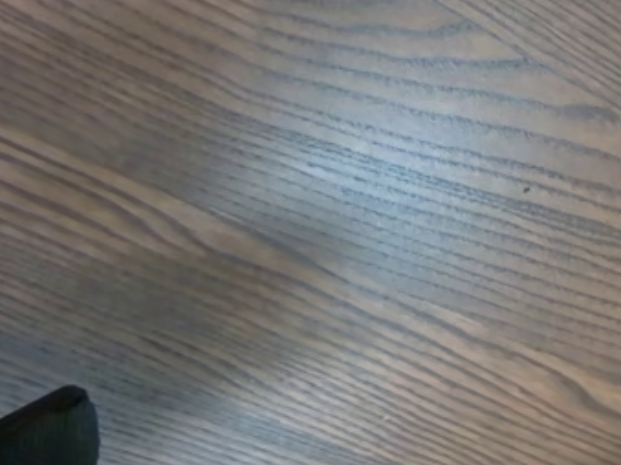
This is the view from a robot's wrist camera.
(1) Estimate the camera's range to the surface at (66, 383).
[a] 246 mm
[b] 477 mm
Solution: a
(2) Next, the distance between the surface at (259, 400) and the surface at (44, 379).
[a] 172 mm
[b] 81 mm
[c] 365 mm
[d] 38 mm
Solution: b
(3) How far do you reckon the surface at (541, 140) is from the surface at (22, 293)?
[a] 335 mm
[b] 501 mm
[c] 223 mm
[d] 149 mm
Solution: c
(4) What's the range from the camera to the surface at (259, 400)?
[a] 257 mm
[b] 141 mm
Solution: a
(5) How far back from the lens is the surface at (409, 293)?
[a] 184 mm
[b] 261 mm
Solution: b
(6) Work out how far the surface at (66, 383) is from the surface at (409, 293).
[a] 71 mm
[b] 35 mm
[c] 18 mm
[d] 140 mm
Solution: d
(7) The surface at (574, 17) is how far from the camera?
[a] 258 mm
[b] 160 mm
Solution: a
